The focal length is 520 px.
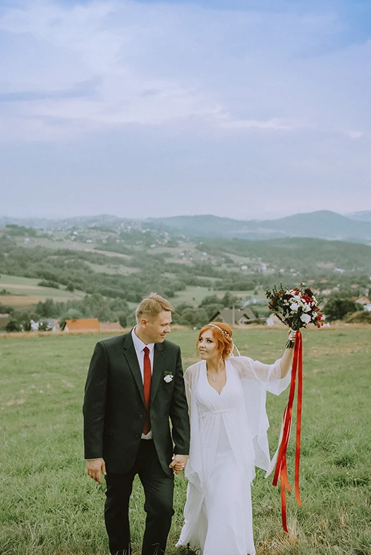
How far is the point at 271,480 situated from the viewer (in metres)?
6.64

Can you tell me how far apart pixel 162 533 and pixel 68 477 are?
291 centimetres

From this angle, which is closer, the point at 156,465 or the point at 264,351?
the point at 156,465

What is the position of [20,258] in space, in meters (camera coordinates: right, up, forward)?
(-25.46, 2.85, 79.94)

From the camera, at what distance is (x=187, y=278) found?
74.7 meters

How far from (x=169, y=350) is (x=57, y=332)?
26.7 meters

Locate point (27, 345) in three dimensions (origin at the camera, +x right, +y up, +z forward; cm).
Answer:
(-764, -331, 2490)

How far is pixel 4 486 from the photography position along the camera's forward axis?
6.51 m

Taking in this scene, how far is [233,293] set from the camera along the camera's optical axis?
6126cm

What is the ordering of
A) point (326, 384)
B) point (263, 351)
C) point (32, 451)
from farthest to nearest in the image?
point (263, 351)
point (326, 384)
point (32, 451)

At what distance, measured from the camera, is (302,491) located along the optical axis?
5988mm

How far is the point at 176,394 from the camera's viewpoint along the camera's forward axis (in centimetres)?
451

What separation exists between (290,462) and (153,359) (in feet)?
12.8

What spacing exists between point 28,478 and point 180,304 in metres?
42.1

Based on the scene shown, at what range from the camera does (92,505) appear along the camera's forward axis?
18.8 ft

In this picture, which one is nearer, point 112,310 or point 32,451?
point 32,451

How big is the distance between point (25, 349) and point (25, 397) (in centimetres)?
975

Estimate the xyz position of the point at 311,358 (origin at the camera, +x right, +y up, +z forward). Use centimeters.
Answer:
(464, -298, 1898)

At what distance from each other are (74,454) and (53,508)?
7.55ft

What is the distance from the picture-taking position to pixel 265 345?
73.9ft

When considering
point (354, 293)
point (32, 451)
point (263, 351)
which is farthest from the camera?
point (354, 293)

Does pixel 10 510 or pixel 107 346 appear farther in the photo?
pixel 10 510

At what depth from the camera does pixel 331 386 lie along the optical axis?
44.6 feet
